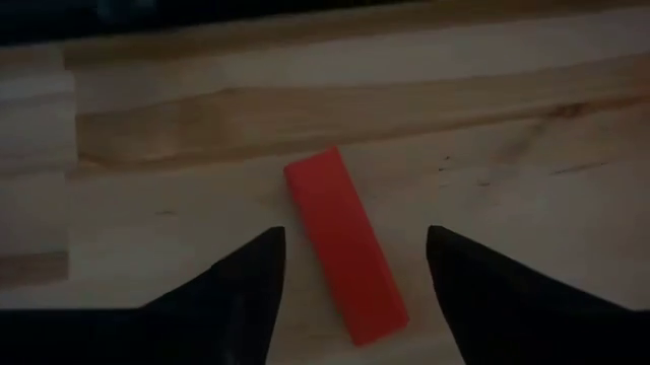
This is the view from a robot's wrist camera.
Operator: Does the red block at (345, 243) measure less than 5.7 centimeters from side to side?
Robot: Yep
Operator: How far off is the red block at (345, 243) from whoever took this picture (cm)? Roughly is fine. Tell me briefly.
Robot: The red block at (345, 243) is at a depth of 14 centimeters.
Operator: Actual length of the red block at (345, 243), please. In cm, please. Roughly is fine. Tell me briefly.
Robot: At its longest, the red block at (345, 243) measures roughly 8 centimeters.
